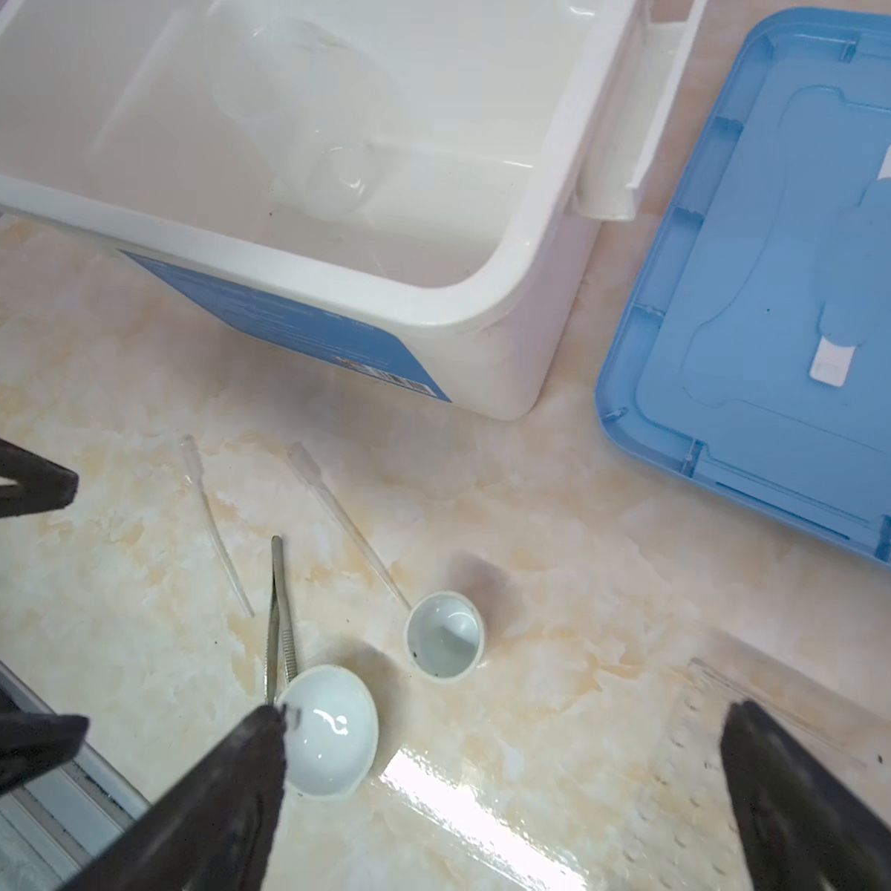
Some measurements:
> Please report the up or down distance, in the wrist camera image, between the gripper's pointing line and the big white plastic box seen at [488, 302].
Up by 5.4 cm.
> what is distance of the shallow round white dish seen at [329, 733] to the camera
29.4 cm.
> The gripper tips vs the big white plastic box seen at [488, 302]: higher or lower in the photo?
Lower.
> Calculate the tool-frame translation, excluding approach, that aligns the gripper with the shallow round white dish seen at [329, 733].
Left by 9.9 cm; down by 18.5 cm.
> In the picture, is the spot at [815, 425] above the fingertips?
Yes.
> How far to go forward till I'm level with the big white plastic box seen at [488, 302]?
9.9 cm.
